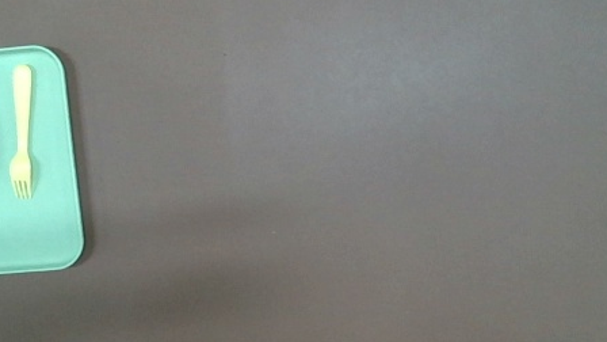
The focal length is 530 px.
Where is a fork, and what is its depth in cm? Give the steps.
Location: (21, 166)
Endpoints: (21, 65), (21, 198)
Size in the image = 198 - 65 = 133 px
Real size ≈ 15.7 cm
Distance from the camera = focal length * real size / size in the image = 530 * 15.7 / 133 = 62.6 cm
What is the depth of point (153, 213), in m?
0.624
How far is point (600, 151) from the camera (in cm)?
60.1
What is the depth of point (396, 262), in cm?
61.9
